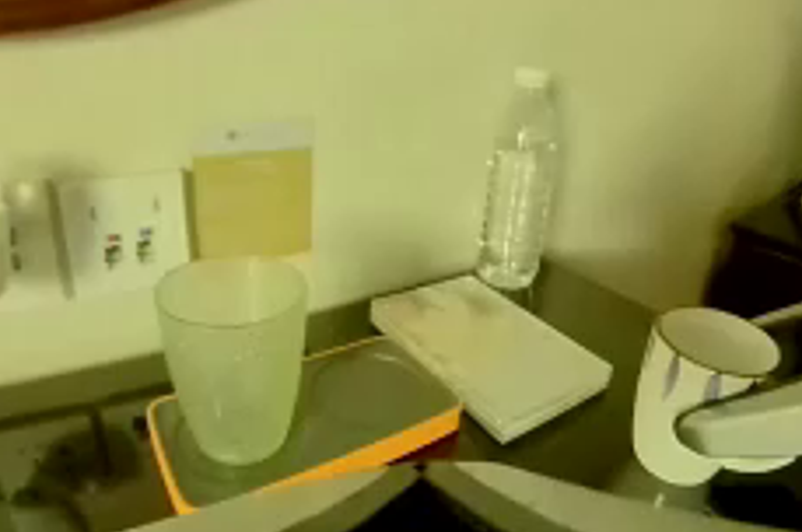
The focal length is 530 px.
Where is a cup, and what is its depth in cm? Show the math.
Position in the image: (215, 365)
Opposite edges: (169, 362), (299, 362)
Span in the image = 299 - 169 = 130 px
Real span ≈ 6.4 cm
Distance from the camera = focal length × real span / span in the image = 530 × 6.4 / 130 = 26.1 cm
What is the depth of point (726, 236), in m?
1.093
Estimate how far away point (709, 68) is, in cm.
83.4
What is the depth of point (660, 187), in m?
0.819
